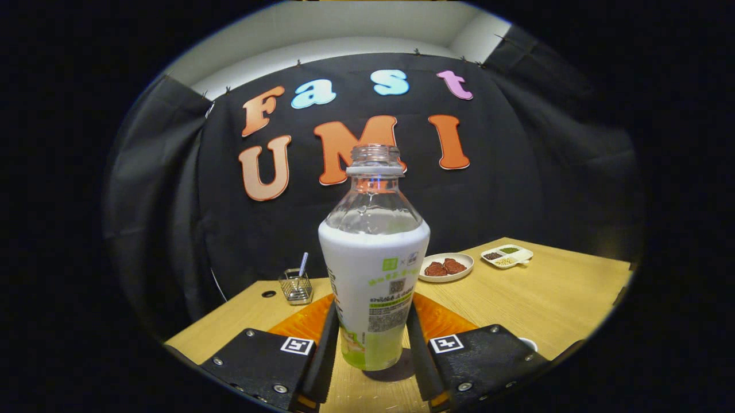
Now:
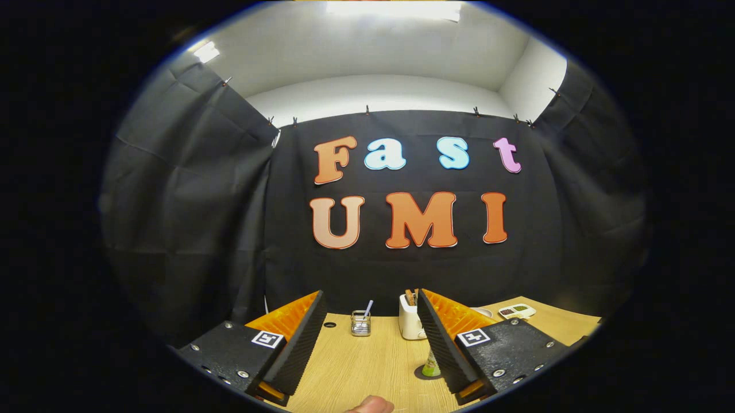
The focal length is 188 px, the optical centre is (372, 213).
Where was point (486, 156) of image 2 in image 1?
[429, 84]
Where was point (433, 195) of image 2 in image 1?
[368, 120]
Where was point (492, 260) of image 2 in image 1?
[456, 189]
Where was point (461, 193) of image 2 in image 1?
[403, 116]
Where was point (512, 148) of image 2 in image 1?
[460, 79]
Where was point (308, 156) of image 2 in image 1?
[237, 114]
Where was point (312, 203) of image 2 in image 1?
[241, 156]
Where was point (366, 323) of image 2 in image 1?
[303, 286]
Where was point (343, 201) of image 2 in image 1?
[270, 144]
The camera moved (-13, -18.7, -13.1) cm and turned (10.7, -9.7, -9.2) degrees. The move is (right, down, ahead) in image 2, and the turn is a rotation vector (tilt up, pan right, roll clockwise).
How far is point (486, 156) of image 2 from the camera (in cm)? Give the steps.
Same point in image 1: (429, 84)
Lens distortion: too large to triangulate
Estimated depth ≈ 91.3 cm
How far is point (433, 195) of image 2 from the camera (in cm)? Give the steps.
Same point in image 1: (368, 120)
Lens distortion: too large to triangulate
Estimated depth ≈ 87.5 cm
